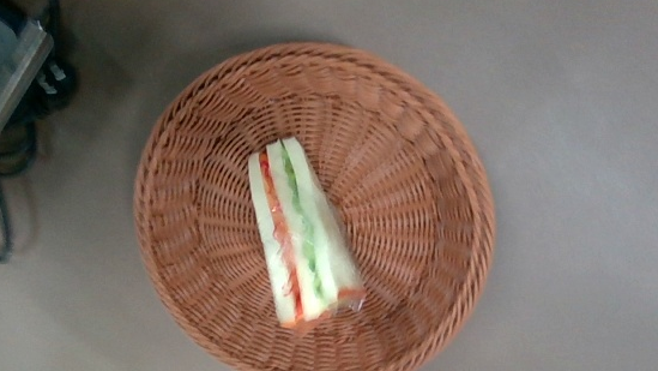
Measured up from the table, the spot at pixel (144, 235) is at 0.054 meters.
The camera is 0.402 meters above the table.
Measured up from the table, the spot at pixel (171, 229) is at 0.034 meters.
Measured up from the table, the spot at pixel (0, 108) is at 0.081 meters.
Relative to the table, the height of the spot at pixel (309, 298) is 0.125 meters.
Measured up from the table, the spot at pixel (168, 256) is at 0.040 meters.
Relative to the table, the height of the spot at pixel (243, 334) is 0.031 meters.
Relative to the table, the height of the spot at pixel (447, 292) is 0.041 meters.
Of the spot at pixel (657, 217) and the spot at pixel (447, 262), the spot at pixel (447, 262) is higher.
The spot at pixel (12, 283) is 0.000 meters above the table.
